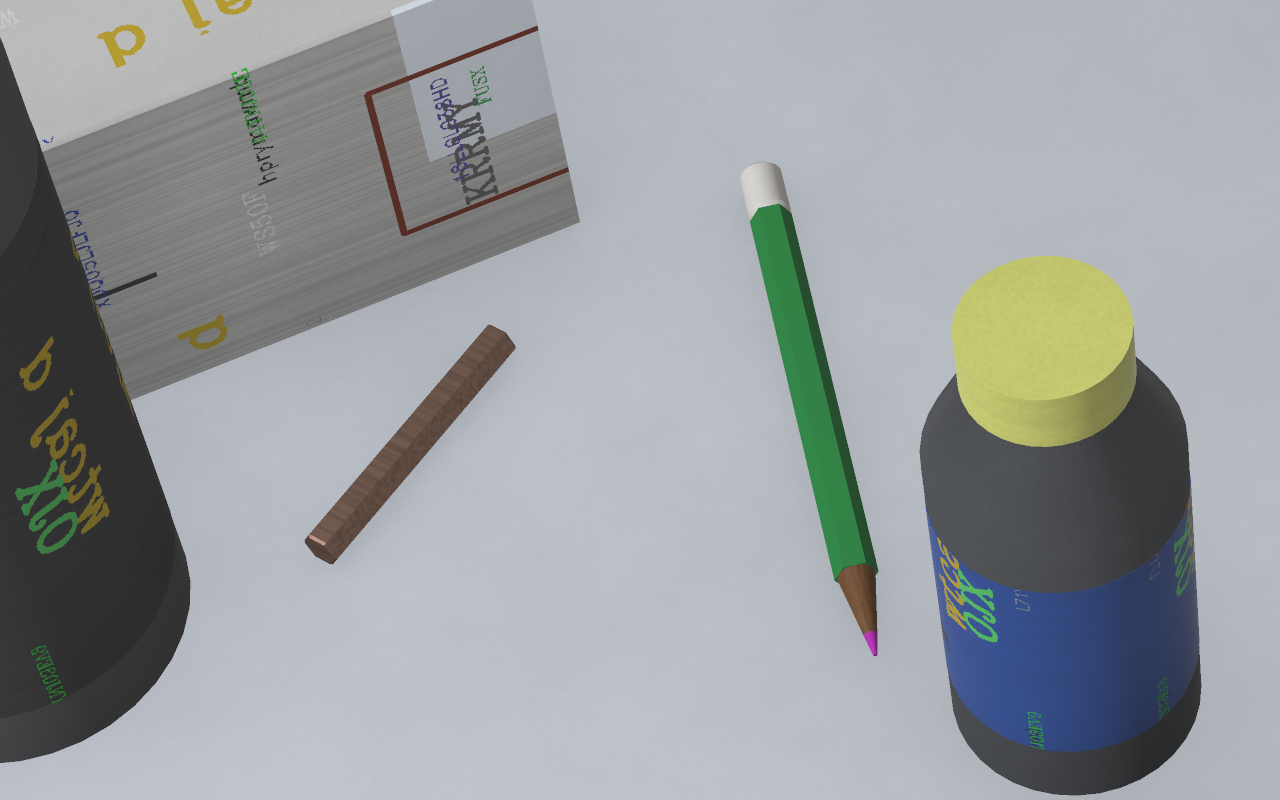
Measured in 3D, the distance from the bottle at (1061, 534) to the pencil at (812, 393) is 12.3 centimeters.
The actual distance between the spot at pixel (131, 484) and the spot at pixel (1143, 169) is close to 21.6 centimeters.
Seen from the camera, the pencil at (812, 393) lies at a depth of 89.7 centimeters.
